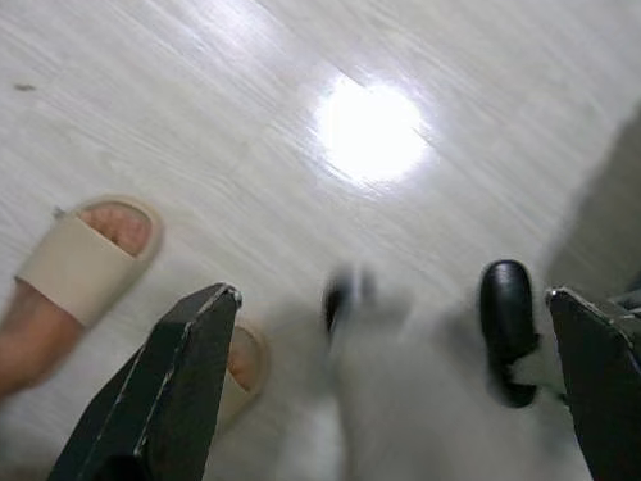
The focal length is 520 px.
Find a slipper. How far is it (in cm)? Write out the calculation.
Location: (77, 268)
Edge pixels: (56, 304), (135, 199)
Span in pixels = sqrt((135 - 56)^2 + (304 - 199)^2) = 131 px
True span ≈ 13.8 cm
Depth = focal length * true span / span in pixels = 520 * 13.8 / 131 = 54.8 cm
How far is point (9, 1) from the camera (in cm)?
56.5
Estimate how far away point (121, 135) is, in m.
0.58
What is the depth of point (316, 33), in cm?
61.0
